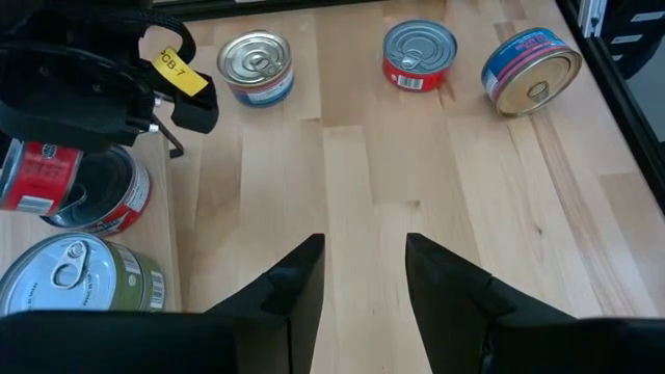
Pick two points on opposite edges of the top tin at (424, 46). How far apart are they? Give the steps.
Actual span ~ 8.3 cm
Edge pixels: (383, 46), (456, 46)
Span in pixels = 456 - 383 = 73 px
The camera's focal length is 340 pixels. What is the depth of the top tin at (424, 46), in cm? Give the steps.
Depth = focal length * actual span / span in pixels = 340 * 8.3 / 73 = 38.7 cm
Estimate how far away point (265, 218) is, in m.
0.347
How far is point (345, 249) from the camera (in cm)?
33.0
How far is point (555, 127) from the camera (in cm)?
37.6
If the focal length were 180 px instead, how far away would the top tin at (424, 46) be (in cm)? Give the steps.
Depth = focal length * actual span / span in pixels = 180 * 8.3 / 73 = 20.5 cm
